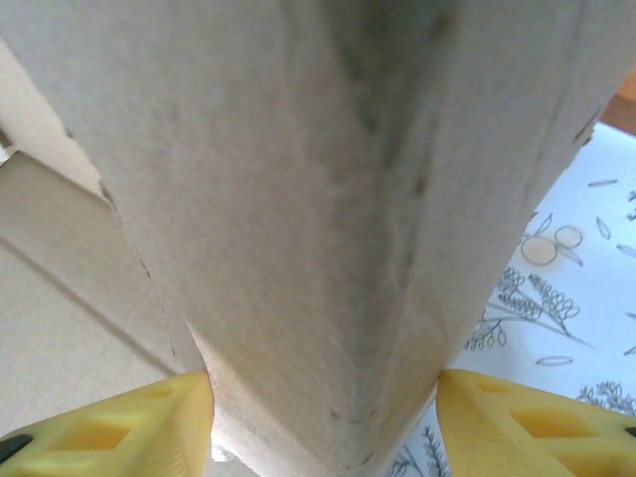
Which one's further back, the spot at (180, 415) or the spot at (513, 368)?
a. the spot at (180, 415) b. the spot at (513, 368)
b
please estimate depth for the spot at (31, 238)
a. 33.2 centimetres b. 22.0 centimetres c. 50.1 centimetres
b
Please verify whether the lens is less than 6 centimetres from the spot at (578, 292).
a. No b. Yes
a
